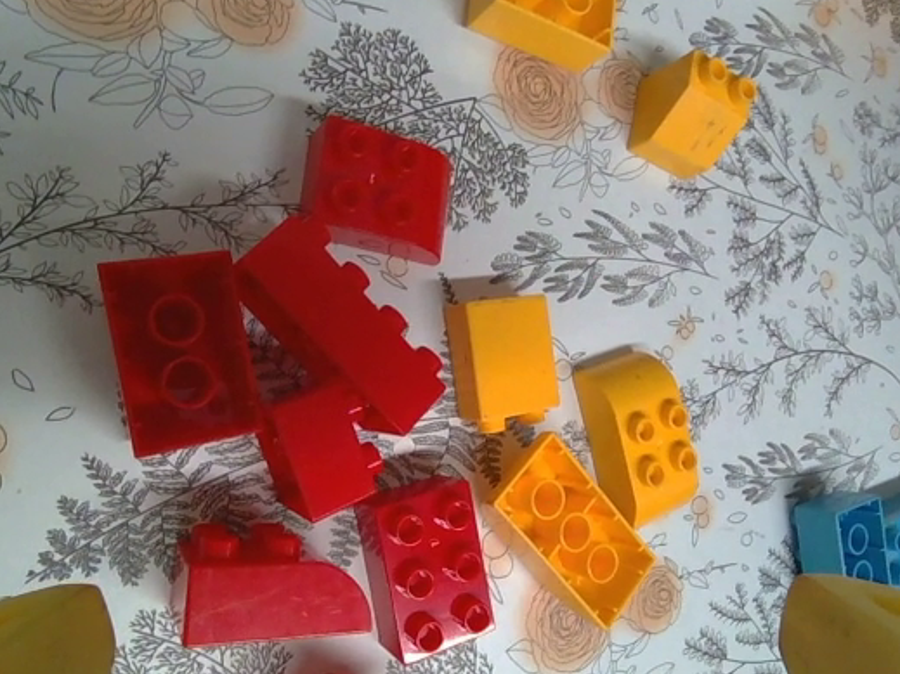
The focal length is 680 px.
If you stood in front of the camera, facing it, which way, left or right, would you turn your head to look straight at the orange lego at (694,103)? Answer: left
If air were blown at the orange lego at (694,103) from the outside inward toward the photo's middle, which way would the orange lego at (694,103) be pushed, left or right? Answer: left
